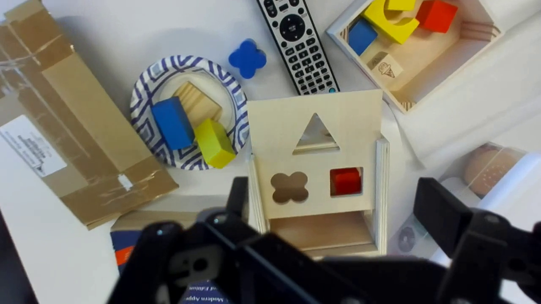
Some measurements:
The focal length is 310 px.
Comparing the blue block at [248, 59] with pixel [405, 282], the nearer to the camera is pixel [405, 282].
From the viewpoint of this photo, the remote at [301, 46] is 36.6 centimetres away.
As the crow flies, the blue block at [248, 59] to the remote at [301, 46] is 6.7 centimetres.
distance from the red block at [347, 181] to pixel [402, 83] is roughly 17.6 centimetres
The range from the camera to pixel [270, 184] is 31.2 centimetres.
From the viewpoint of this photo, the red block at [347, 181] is 32.2 centimetres away.
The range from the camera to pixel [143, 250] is 9.7 centimetres.
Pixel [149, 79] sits 36.4 centimetres from the camera.
